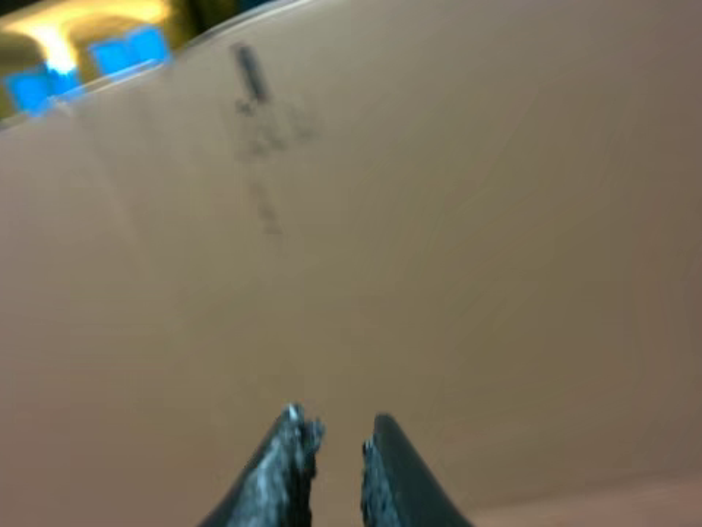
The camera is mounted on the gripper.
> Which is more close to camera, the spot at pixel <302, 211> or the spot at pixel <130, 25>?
spot at pixel <302, 211>
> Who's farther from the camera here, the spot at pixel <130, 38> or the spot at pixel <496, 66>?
spot at pixel <130, 38>
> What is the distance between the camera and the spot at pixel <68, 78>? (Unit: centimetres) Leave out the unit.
238.4
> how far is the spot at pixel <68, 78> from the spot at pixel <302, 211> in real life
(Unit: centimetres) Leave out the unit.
241.5
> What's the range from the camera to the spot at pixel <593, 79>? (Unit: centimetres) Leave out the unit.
53.1
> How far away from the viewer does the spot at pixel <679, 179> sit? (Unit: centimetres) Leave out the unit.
56.3
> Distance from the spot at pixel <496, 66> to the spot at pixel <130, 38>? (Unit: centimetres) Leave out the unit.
230.8
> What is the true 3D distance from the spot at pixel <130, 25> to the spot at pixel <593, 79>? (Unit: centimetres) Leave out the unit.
237.4
